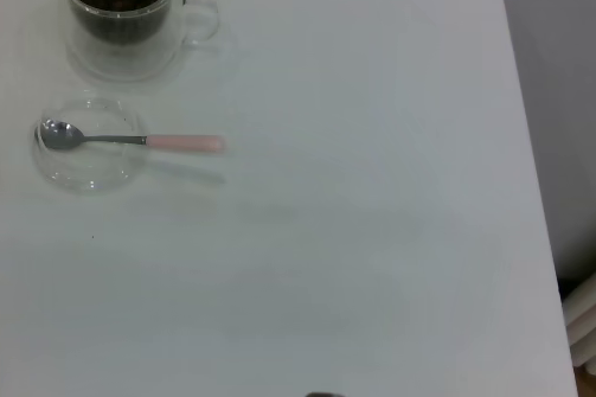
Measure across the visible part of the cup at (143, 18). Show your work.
Physical size ≈ 13.0 cm
Edges: (63, 18), (218, 18)
Apparent size = 218 - 63 = 155 px
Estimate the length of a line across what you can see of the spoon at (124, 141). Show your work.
Physical size ≈ 14.1 cm
Edges: (35, 133), (220, 151)
Apparent size = √((220 - 35)² + (151 - 133)²) = 186 px
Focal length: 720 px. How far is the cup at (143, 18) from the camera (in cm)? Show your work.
Depth = focal length · physical size / apparent size = 720 · 13.0 / 155 = 60.4 cm
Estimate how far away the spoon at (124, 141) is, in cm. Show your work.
Depth = focal length · physical size / apparent size = 720 · 14.1 / 186 = 54.6 cm
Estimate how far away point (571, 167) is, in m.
1.03
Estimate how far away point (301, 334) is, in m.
0.49
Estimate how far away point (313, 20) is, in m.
0.62
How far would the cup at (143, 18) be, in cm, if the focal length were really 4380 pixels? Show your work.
Depth = focal length · physical size / apparent size = 4380 · 13.0 / 155 = 367.4 cm
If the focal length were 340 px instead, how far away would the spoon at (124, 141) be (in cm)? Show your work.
Depth = focal length · physical size / apparent size = 340 · 14.1 / 186 = 25.8 cm
